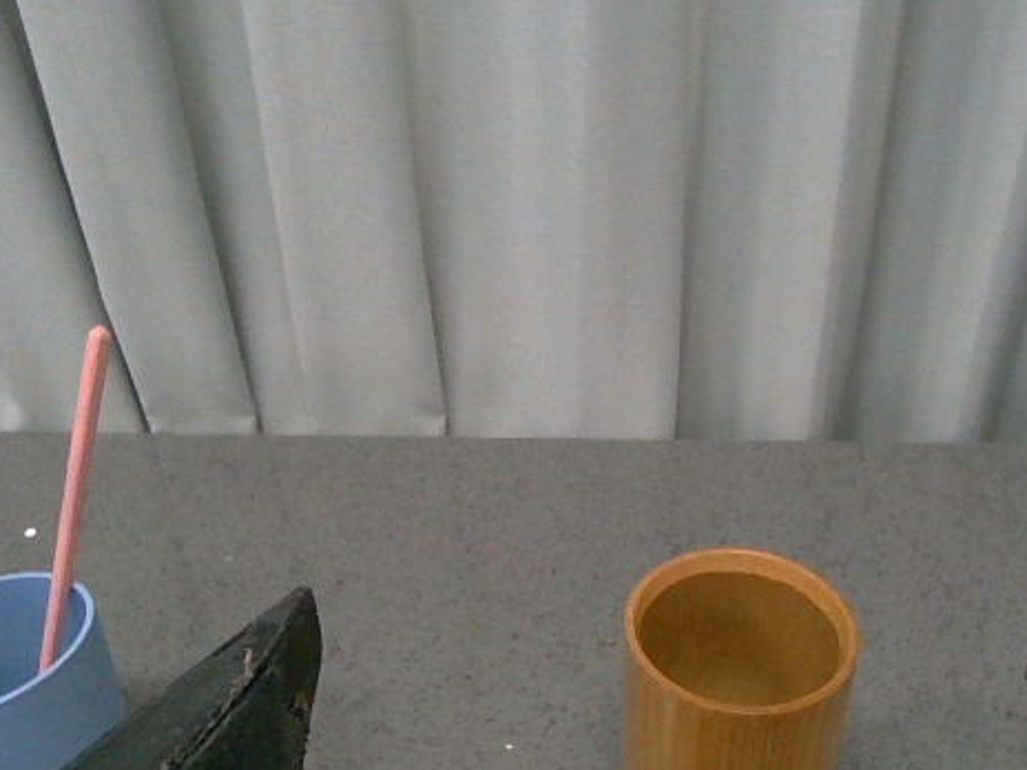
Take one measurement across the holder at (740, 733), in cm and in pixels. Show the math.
Actual span ≈ 7.7 cm
Opposite edges: (627, 739), (842, 739)
Apparent span = 842 − 627 = 215 px
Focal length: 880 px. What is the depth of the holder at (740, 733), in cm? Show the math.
Distance from the camera = focal length × actual span / apparent span = 880 × 7.7 / 215 = 31.5 cm
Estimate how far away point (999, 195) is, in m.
0.571
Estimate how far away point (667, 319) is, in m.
0.623
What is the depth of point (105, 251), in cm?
57.5
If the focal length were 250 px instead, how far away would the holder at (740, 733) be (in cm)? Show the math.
Distance from the camera = focal length × actual span / apparent span = 250 × 7.7 / 215 = 9.0 cm
